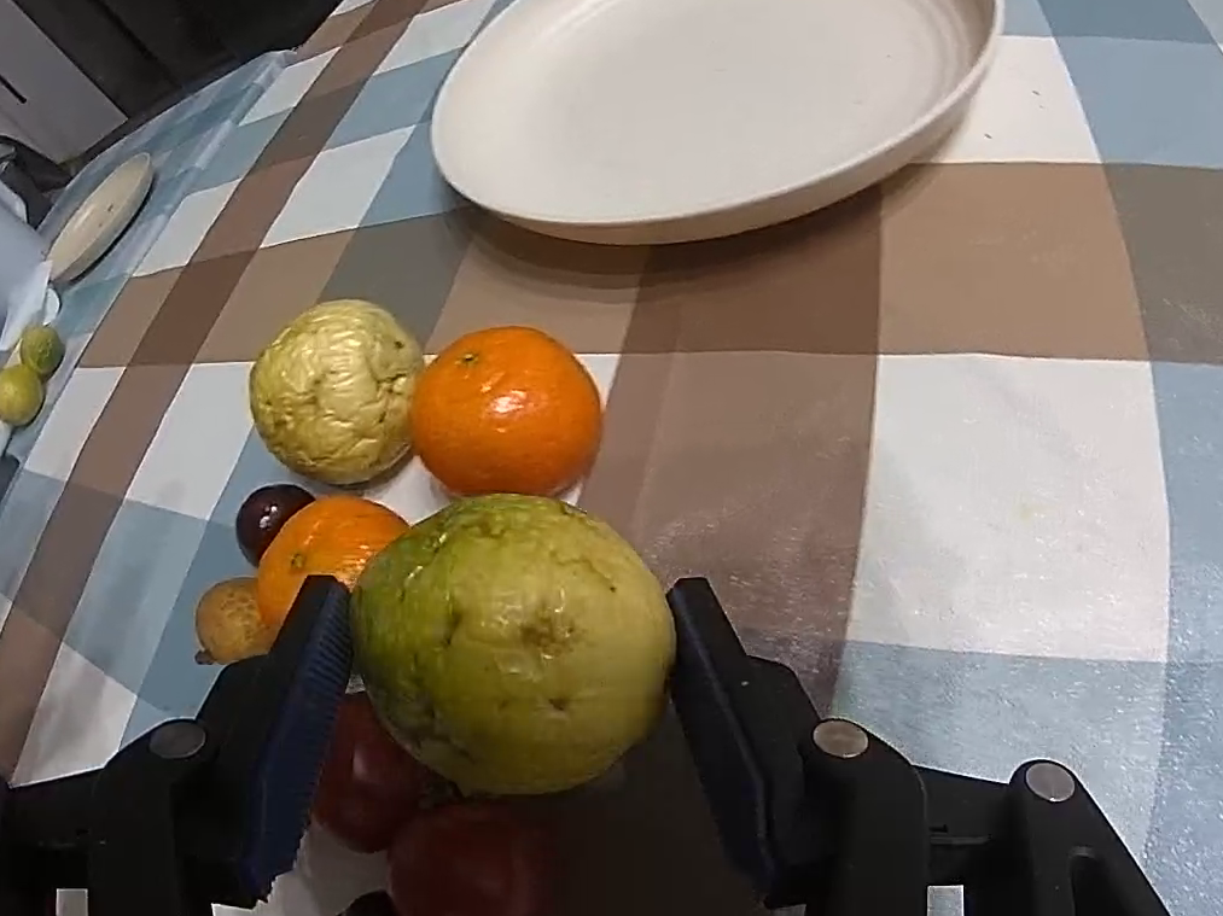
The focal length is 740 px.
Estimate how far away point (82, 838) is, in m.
0.06
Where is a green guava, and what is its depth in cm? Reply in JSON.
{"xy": [507, 631], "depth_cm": 9.3}
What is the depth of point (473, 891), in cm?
10.7
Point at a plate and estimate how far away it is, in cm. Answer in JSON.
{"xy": [118, 196], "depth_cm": 76.5}
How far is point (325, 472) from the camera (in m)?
0.19
